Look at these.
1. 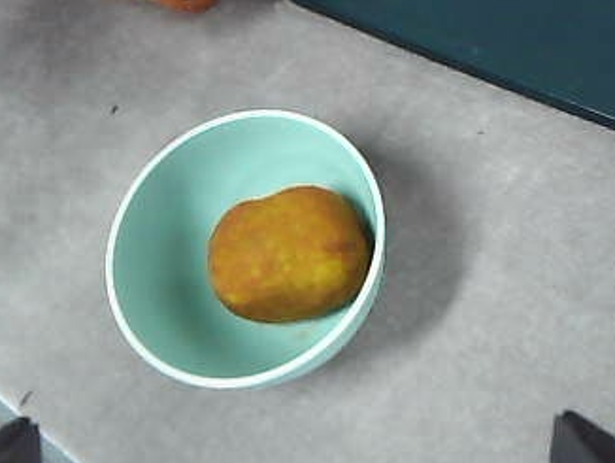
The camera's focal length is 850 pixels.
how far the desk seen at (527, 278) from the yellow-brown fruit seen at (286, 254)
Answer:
A straight line from the desk seen at (527, 278) to the yellow-brown fruit seen at (286, 254) would be 10.4 cm long.
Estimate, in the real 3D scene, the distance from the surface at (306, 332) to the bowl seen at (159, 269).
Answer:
The distance from the surface at (306, 332) to the bowl seen at (159, 269) is 7.1 cm.
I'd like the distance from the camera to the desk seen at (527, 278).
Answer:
The camera depth at the desk seen at (527, 278) is 36.1 cm.
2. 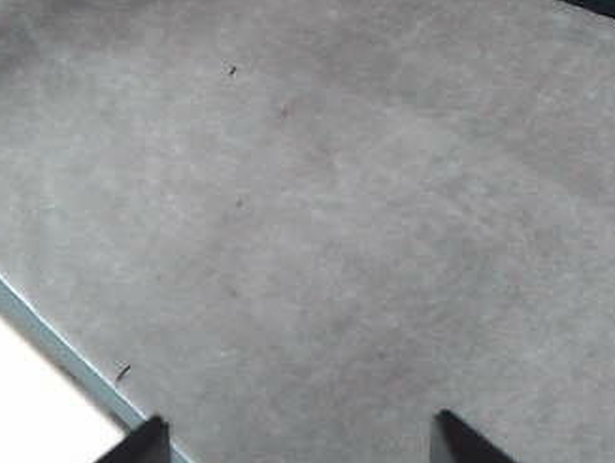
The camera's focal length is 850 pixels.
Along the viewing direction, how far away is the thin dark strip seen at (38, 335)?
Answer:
The thin dark strip seen at (38, 335) is at a depth of 40.5 cm.
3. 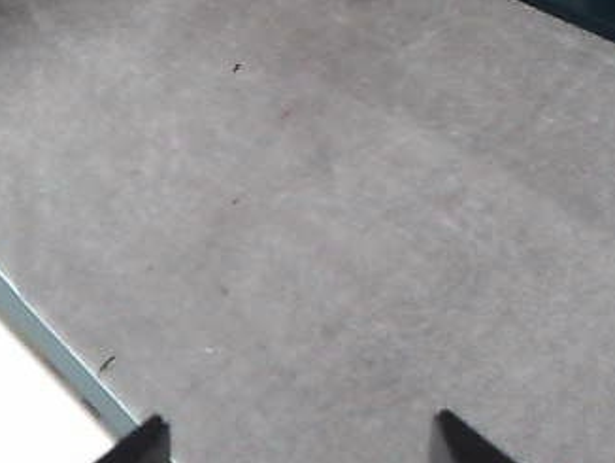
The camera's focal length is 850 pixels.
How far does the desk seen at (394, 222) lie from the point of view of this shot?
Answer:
The distance from the camera to the desk seen at (394, 222) is 35.6 cm.
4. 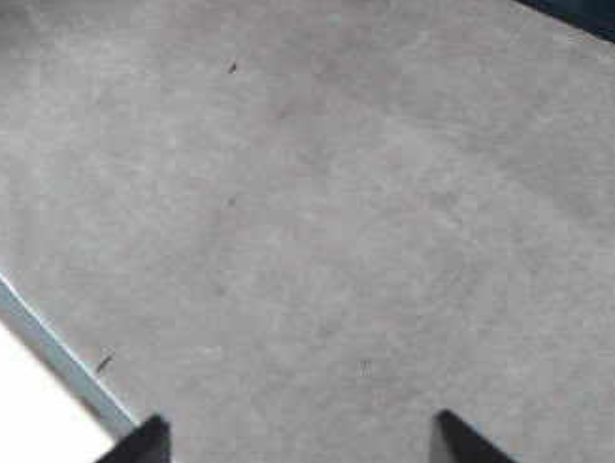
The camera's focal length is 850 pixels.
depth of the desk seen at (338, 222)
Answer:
From where the picture was taken, the desk seen at (338, 222) is about 36.5 cm away.
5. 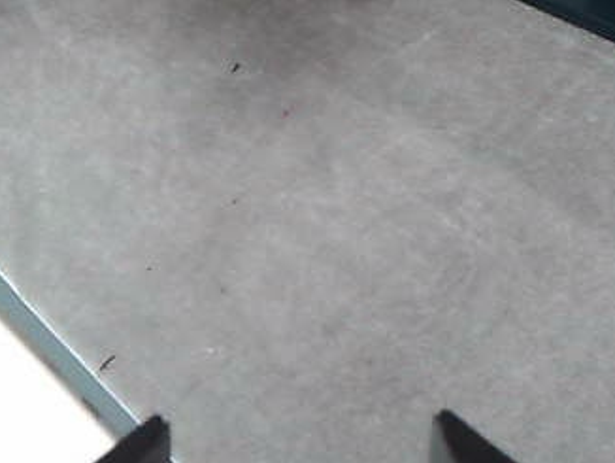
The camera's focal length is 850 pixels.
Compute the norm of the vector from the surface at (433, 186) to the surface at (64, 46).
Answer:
Taking depth into account, the surface at (433, 186) and the surface at (64, 46) are 23.5 cm apart.
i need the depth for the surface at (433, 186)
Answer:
Judging by eye, the surface at (433, 186) is 35.8 cm from the camera.
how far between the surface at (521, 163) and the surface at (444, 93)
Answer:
The estimated distance from the surface at (444, 93) to the surface at (521, 163) is 5.1 cm.
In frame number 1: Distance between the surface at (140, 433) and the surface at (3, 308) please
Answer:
Straight-line distance, the surface at (140, 433) to the surface at (3, 308): 10.6 cm.
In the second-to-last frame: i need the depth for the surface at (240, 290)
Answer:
The distance between the lens and the surface at (240, 290) is 36.6 cm.
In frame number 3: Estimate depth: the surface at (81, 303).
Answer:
The camera's distance to the surface at (81, 303) comes out to 39.0 cm.
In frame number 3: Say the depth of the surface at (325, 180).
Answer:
The camera depth at the surface at (325, 180) is 37.6 cm.
